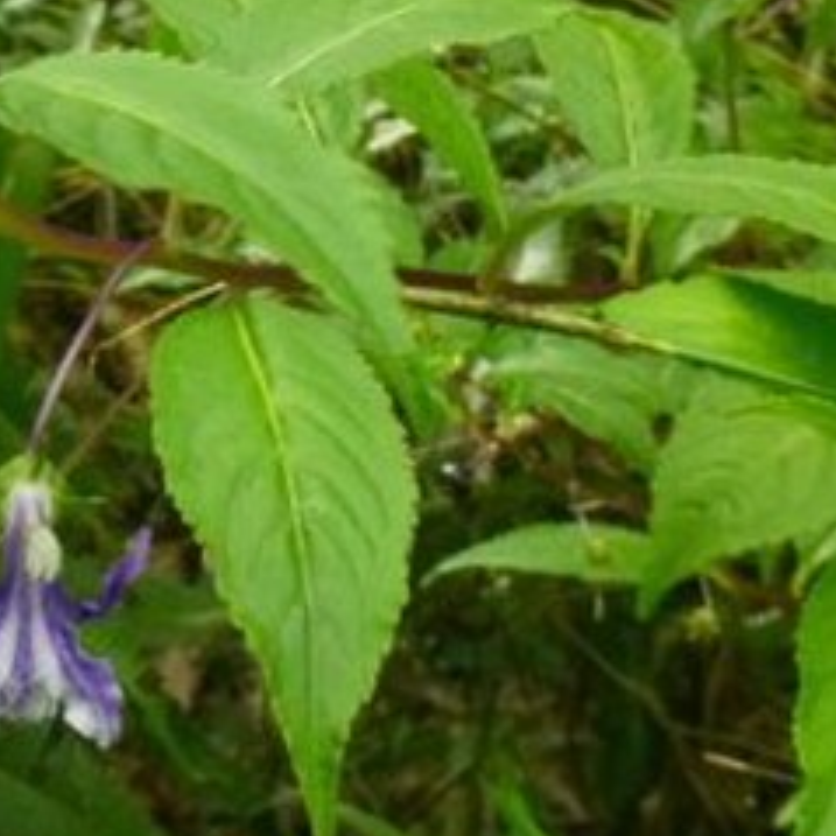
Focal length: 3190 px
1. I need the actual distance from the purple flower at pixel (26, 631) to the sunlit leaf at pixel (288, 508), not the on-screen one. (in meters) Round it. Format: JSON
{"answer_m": 0.05}
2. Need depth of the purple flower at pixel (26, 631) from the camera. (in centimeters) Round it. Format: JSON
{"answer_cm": 43}
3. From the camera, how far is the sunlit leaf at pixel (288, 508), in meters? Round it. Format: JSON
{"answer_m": 0.40}
